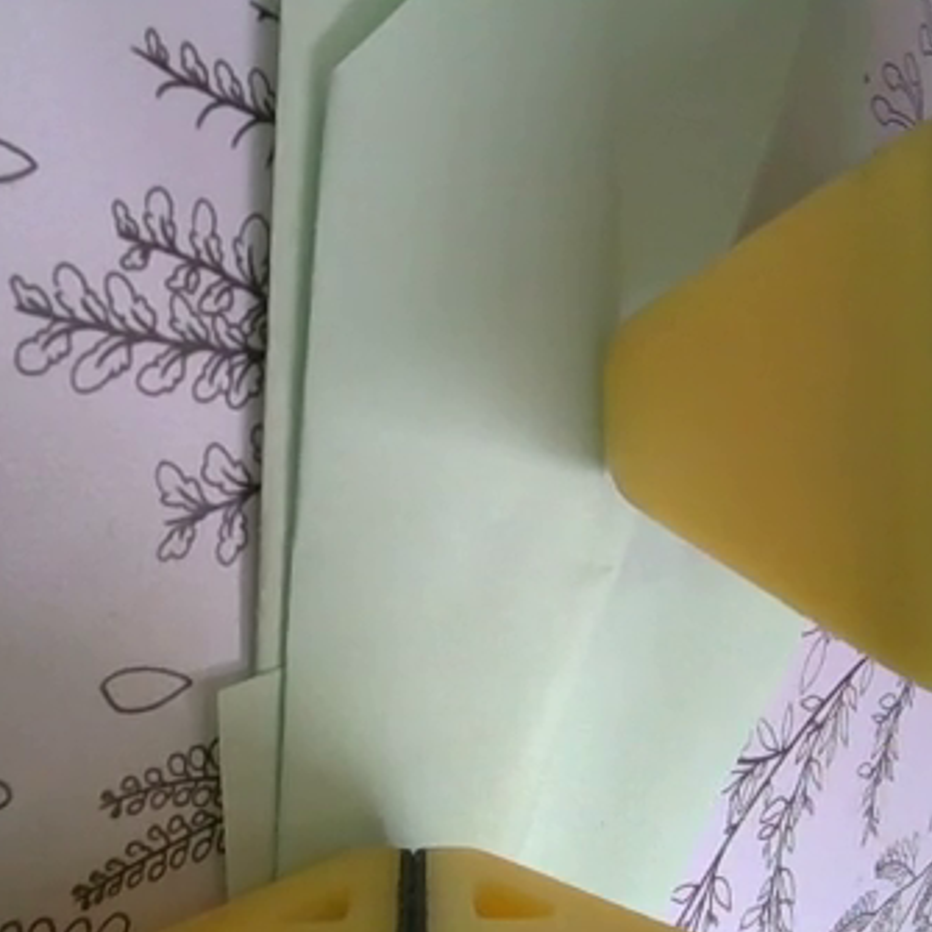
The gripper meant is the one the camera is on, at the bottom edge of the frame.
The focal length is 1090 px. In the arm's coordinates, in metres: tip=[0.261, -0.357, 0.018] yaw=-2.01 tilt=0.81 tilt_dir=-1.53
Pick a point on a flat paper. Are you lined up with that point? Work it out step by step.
Flat paper: pixel (466, 388)
Spot straight below the gripper: (383, 882)
Offset right in the picture ≈ 0.008 m
Offset up in the picture ≈ 0.044 m
Picture right, in the arm's axes = (cos(yaw), sin(yaw)) = (cos(-2.01), sin(-2.01)) = (-0.425, -0.905)
Picture up, in the arm's axes = (-sin(yaw), cos(yaw)) = (0.905, -0.425)
Move = offset right * picture right + offset up * picture up = 0.008 * (-0.425, -0.905) + 0.044 * (0.905, -0.425) = (0.036, -0.026) m
New position = tip + move = (0.261, -0.357) + (0.036, -0.026) = (0.297, -0.383) m
Distance to move = sqrt(0.036^2 + (-0.026)^2) = 0.044 m
Lined up (within 0.02 m)? 0.044 >= 0.02, so no
